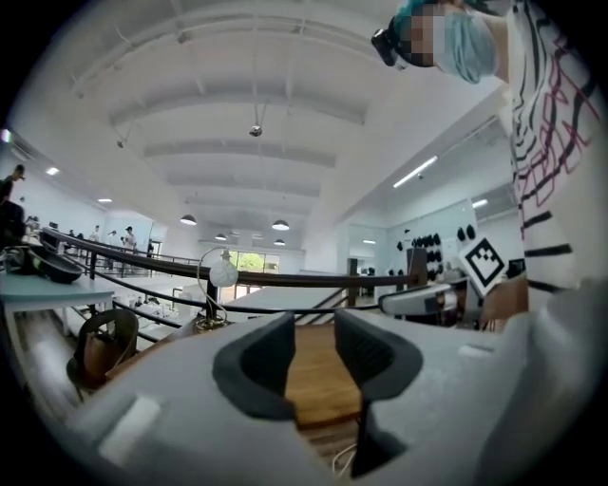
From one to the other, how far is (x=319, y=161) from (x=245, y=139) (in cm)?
201.1

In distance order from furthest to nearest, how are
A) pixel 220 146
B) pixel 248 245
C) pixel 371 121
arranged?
1. pixel 248 245
2. pixel 220 146
3. pixel 371 121

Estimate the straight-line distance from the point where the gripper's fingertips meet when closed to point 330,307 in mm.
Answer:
2690

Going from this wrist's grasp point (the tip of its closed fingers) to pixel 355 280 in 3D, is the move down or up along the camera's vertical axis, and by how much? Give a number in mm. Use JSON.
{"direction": "down", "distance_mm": 231}

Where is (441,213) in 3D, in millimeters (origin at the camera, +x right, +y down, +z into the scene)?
(3003, -657, 2554)

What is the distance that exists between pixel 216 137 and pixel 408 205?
17.414 feet

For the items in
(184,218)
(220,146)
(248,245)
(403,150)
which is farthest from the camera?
(248,245)

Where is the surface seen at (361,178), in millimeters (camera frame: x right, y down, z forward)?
(987, -1191, 2496)

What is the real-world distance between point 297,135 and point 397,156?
7.576 feet

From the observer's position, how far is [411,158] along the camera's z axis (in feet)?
4.41

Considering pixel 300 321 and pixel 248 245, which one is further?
pixel 248 245

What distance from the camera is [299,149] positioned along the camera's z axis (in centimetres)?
328.9

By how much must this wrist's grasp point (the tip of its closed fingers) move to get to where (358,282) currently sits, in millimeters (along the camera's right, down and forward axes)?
(358, 247, 900)

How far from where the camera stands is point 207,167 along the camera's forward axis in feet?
11.81

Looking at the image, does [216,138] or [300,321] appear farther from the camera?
[216,138]

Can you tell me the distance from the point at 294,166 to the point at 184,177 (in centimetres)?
393.6

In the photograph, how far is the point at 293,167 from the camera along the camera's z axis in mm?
3850

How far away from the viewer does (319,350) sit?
1.759 feet

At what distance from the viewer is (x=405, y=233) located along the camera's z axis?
11.910 feet

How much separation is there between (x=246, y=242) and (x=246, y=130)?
4984 millimetres

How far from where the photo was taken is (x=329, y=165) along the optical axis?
12.082 ft

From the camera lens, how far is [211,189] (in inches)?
174.76

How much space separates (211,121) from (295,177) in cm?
272.0

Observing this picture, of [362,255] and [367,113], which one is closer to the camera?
[367,113]

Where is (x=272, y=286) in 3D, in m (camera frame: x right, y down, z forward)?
(-0.238, 0.287, 0.891)

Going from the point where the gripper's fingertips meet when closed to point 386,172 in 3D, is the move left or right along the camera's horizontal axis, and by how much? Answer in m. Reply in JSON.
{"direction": "right", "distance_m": 1.099}

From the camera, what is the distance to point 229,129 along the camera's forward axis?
257.0 centimetres
